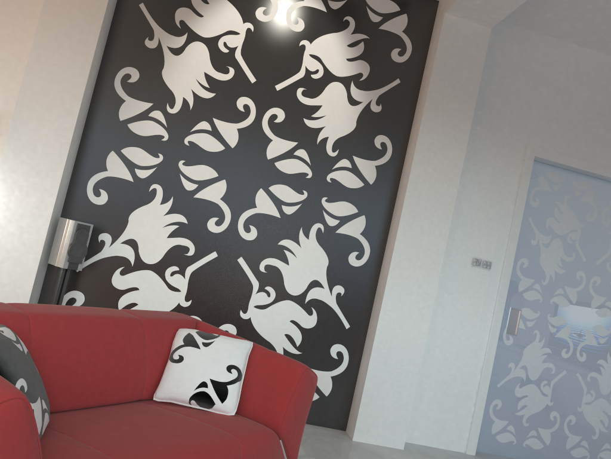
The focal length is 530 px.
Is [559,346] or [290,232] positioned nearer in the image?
[290,232]

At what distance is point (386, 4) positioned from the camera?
4.23 metres

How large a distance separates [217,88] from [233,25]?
0.50 m

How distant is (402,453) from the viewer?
3836 mm

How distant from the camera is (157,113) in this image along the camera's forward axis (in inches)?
154

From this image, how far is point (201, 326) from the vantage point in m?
2.95

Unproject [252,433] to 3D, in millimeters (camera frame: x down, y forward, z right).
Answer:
(895, 2323, -232)

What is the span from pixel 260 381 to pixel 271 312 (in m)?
1.39

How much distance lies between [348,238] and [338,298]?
1.55 feet

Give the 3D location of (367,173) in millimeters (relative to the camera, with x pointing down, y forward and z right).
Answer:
(-439, 4159, 490)

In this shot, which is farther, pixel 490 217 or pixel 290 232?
pixel 490 217

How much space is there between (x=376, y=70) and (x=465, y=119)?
80 cm

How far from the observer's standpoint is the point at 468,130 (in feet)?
13.4

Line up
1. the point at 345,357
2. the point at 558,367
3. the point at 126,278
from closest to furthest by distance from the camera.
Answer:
1. the point at 126,278
2. the point at 345,357
3. the point at 558,367

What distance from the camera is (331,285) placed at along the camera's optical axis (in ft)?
13.4

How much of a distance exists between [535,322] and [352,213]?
184 centimetres

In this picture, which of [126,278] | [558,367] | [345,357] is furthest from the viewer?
[558,367]

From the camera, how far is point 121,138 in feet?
12.7

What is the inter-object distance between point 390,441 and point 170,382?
6.77 feet

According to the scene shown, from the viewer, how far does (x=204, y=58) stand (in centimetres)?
398

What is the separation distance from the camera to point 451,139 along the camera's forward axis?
407cm

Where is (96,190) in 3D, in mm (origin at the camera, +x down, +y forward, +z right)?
(-282, 3821, -1506)

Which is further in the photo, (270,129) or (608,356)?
(608,356)
